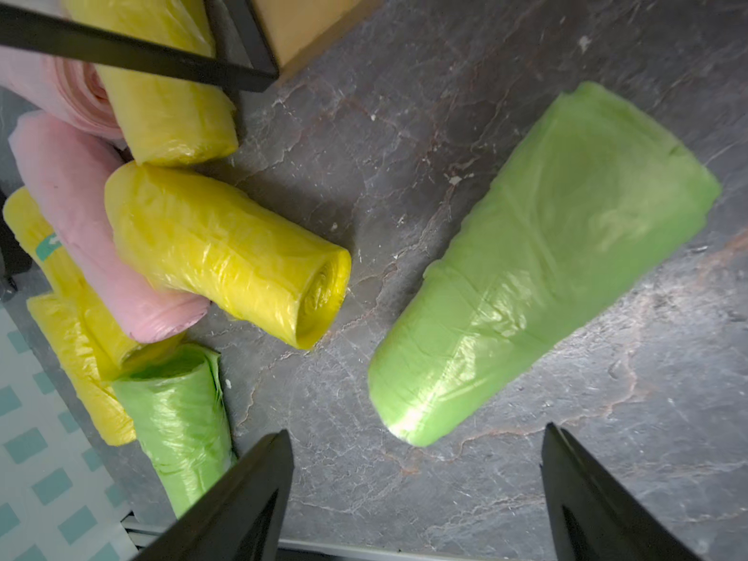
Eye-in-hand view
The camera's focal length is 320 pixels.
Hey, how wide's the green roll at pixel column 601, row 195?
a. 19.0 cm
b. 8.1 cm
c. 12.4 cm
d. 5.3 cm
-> d
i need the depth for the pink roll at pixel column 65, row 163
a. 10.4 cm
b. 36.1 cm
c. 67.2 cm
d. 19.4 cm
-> d
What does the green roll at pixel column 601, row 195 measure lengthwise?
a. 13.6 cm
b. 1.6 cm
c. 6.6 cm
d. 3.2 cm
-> a
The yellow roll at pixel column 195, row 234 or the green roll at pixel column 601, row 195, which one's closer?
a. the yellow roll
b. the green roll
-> b
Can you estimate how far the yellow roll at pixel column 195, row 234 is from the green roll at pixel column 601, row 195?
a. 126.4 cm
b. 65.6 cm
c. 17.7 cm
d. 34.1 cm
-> c
